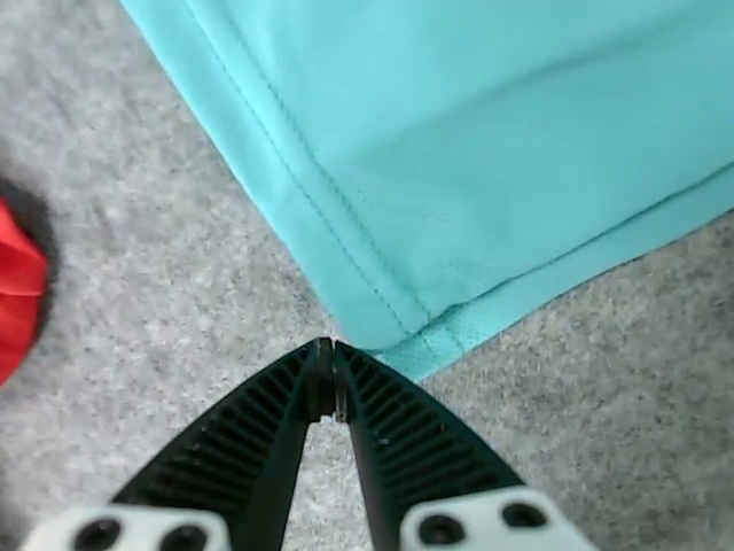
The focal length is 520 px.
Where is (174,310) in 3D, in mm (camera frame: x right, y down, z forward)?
(-48, 11, 139)

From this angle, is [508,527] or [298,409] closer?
[508,527]

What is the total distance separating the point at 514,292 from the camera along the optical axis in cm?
13.3

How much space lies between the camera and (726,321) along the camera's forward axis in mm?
133

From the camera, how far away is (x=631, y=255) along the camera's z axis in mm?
130

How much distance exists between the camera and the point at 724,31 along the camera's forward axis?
0.115 meters

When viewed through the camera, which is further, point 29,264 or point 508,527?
point 29,264

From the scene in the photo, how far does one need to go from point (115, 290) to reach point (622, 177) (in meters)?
0.131

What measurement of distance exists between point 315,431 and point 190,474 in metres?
0.067

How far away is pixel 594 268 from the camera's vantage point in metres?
0.131

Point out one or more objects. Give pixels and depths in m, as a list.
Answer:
- teal shirt [482,149]: 0.125 m

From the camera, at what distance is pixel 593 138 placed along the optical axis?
0.124m

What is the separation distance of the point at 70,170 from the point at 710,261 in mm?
160

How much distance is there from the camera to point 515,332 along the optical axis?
135 mm

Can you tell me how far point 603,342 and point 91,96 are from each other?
0.141 metres

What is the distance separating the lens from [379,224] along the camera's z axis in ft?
0.425

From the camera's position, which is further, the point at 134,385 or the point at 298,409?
the point at 134,385

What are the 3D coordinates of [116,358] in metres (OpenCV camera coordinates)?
(-0.065, 0.025, 0.144)
